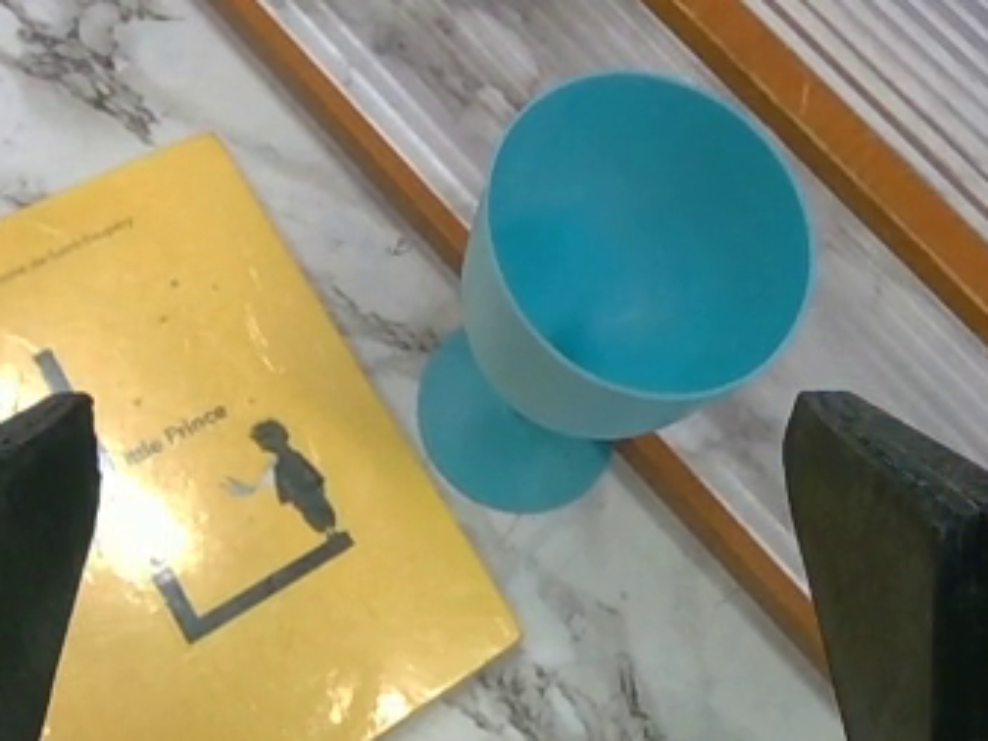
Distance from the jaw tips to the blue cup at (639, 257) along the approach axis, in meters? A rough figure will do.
0.13 m forward.

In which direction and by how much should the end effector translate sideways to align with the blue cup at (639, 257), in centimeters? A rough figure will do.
Maybe 5 cm to the right.

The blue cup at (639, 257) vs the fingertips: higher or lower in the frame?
In the frame, the blue cup at (639, 257) appears higher than the fingertips.

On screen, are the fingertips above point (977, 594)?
Yes.

